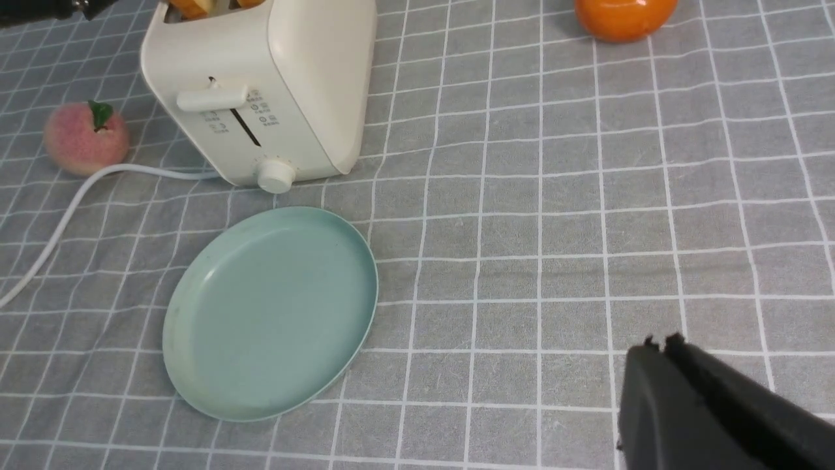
Does a 4 inches opening suffice to grasp the plate at pixel (271, 314) across its width?
no
farther from camera: the plate at pixel (271, 314) or the pink peach at pixel (85, 149)?
the pink peach
